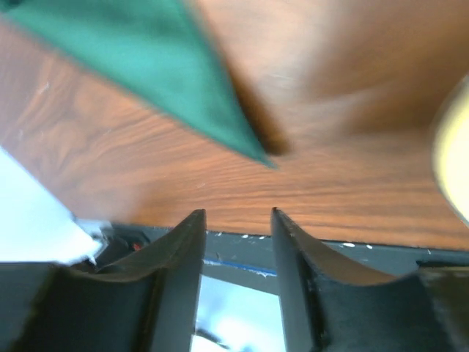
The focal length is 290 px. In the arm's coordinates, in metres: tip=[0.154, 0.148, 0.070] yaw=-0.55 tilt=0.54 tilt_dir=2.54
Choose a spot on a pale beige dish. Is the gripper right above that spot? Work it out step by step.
Pale beige dish: at (451, 137)
Where the gripper would land: (290, 144)
Error right in the image ≈ 0.068 m
Error up in the image ≈ 0.061 m
Image right, in the arm's axes = (cos(yaw), sin(yaw)) = (cos(-0.55), sin(-0.55)) = (0.853, -0.523)
Image up, in the arm's axes = (-sin(yaw), cos(yaw)) = (0.523, 0.853)
Move = error right · image right + error up · image up = 0.068 · (0.853, -0.523) + 0.061 · (0.523, 0.853) = (0.090, 0.016) m
Goal = tip + move = (0.154, 0.148) + (0.090, 0.016) = (0.244, 0.164) m
Length of the move = √(0.090² + 0.016²) = 0.091 m
Lined up (within 0.02 m)? 0.091 ≥ 0.02, so no
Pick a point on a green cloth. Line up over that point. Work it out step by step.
Green cloth: at (145, 44)
Where the gripper would land: (290, 144)
Error right in the image ≈ -0.105 m
Error up in the image ≈ 0.043 m
Image right, in the arm's axes = (cos(yaw), sin(yaw)) = (cos(-0.55), sin(-0.55)) = (0.853, -0.523)
Image up, in the arm's axes = (-sin(yaw), cos(yaw)) = (0.523, 0.853)
Move = error right · image right + error up · image up = -0.105 · (0.853, -0.523) + 0.043 · (0.523, 0.853) = (-0.067, 0.092) m
Goal = tip + move = (0.154, 0.148) + (-0.067, 0.092) = (0.087, 0.240) m
Length of the move = √((-0.067)² + 0.092²) = 0.114 m
Lined up to begin with (within 0.02 m)? 0.114 ≥ 0.02, so no
